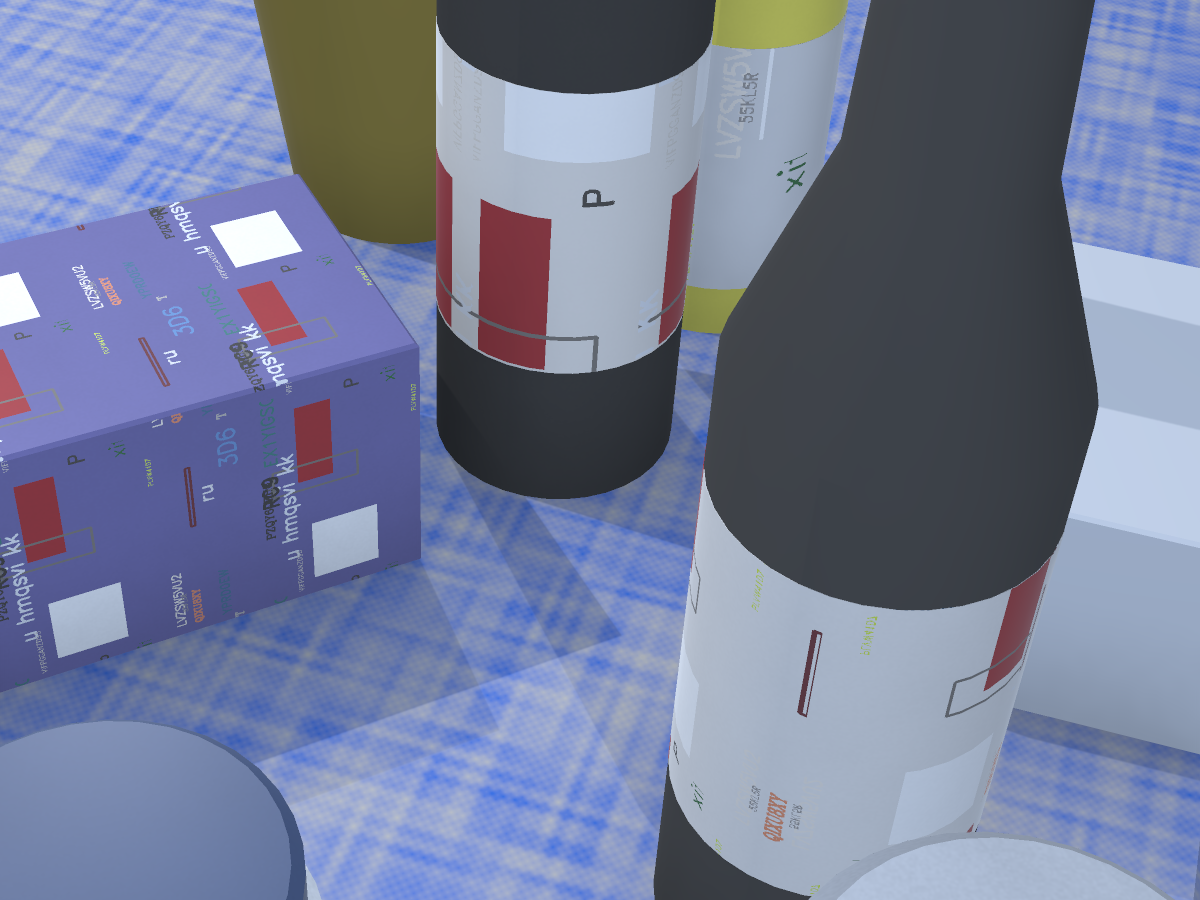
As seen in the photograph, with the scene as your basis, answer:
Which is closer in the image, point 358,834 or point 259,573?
point 358,834

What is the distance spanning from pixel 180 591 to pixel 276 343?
61 mm

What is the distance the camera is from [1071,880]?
0.265 meters

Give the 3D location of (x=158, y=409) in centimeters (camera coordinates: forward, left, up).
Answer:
(40.9, 9.0, 0.8)

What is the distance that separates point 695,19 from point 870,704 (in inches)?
6.37

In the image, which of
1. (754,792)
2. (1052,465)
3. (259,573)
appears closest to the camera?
(1052,465)

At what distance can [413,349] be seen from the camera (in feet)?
1.408

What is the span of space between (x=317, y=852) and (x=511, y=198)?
144 millimetres

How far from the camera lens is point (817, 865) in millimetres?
354

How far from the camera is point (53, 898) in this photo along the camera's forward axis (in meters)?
0.282

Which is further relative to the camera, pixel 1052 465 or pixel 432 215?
pixel 432 215

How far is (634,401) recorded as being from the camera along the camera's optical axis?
478mm

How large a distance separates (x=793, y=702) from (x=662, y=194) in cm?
14.9

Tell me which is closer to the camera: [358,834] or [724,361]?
[724,361]

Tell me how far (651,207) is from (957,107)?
6.99 inches

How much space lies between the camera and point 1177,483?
0.417 meters

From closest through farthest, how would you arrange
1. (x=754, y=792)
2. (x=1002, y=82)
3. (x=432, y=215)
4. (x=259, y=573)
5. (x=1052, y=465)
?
(x=1002, y=82), (x=1052, y=465), (x=754, y=792), (x=259, y=573), (x=432, y=215)

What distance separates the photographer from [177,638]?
451 mm

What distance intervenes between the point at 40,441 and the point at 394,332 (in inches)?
3.07

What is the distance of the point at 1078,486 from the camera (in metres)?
0.414

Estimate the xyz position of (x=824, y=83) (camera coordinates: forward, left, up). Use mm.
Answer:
(503, -56, 92)

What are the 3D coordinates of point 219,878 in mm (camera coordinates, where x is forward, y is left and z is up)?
(286, 54, -61)

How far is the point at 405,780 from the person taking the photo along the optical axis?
1.392ft
